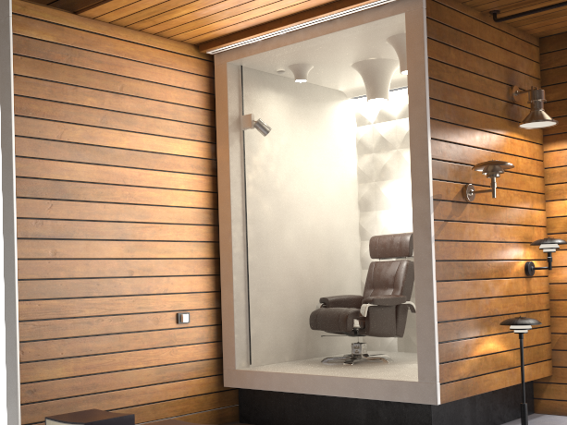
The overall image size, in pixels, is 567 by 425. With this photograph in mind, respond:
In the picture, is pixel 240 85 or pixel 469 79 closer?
pixel 469 79

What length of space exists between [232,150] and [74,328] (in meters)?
1.92

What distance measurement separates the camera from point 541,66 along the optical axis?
664cm

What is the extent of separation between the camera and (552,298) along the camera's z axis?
6478 millimetres

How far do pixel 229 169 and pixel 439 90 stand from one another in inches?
75.0

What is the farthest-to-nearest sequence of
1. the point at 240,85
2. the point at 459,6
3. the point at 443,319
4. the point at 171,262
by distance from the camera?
the point at 240,85 > the point at 171,262 > the point at 459,6 > the point at 443,319

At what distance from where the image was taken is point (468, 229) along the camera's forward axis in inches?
221

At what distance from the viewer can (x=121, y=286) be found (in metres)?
5.96

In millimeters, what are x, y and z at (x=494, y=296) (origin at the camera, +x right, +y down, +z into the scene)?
(1524, 604, 5829)

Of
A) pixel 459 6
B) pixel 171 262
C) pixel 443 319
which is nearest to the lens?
pixel 443 319

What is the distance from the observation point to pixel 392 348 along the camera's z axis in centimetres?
745

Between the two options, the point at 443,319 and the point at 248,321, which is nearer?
the point at 443,319

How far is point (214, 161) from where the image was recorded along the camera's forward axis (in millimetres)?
6718

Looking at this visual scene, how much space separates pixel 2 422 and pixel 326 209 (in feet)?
10.9

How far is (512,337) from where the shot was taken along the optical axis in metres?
6.00

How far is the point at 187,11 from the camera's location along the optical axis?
5.85 metres

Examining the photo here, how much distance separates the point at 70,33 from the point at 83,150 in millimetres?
806

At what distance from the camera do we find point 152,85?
6.32 metres

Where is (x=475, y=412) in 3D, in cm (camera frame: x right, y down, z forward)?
(140, 146, 585)

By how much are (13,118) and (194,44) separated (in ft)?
5.76

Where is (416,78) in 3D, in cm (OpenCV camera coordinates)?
(88, -88, 540)

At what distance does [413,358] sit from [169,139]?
8.78 feet

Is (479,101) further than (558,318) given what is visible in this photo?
No
